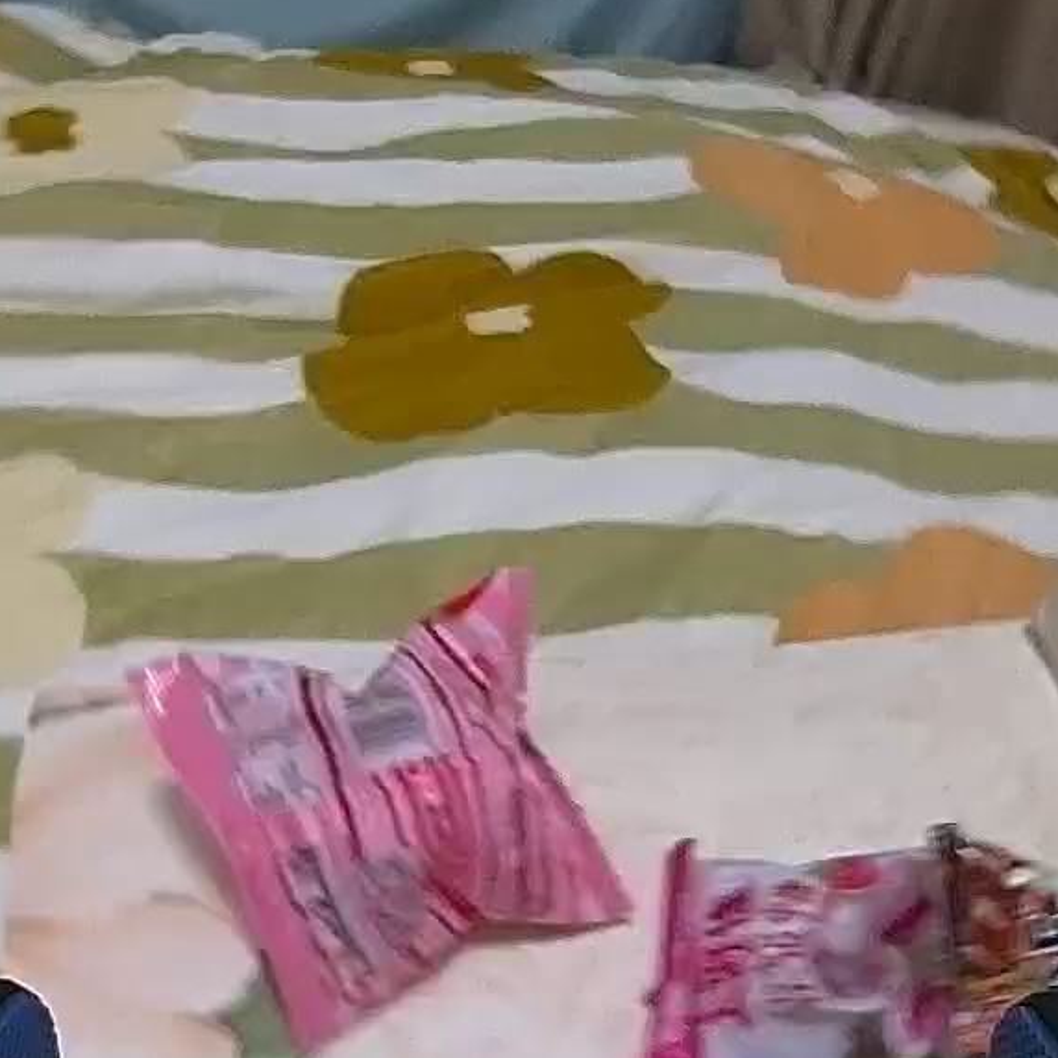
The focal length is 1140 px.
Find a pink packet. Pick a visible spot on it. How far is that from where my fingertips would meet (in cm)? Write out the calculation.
Where the fingertips would meet: pixel (521, 975), depth ≈ 13.1 cm
Pink packet: pixel (378, 824), depth ≈ 30.0 cm
Ahead = object depth - fingertip depth = 30.0 - 13.1 = 16.9 cm
Right of the fingertips ≈ -3.8 cm
Down from the fingertips ≈ 0.4 cm
Total distance = √(ahead² + right² + down²) = √(16.9² + (-3.8)² + 0.4²) = 17.3 cm
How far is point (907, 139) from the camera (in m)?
1.155
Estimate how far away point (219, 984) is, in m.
0.324
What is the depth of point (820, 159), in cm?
99.0
